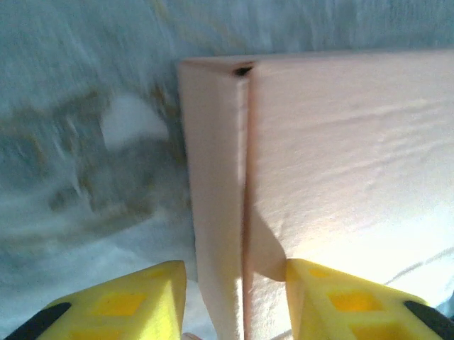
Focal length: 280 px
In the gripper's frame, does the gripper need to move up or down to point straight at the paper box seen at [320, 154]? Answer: up
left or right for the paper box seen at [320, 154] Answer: right
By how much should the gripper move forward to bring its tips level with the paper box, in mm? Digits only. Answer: 7
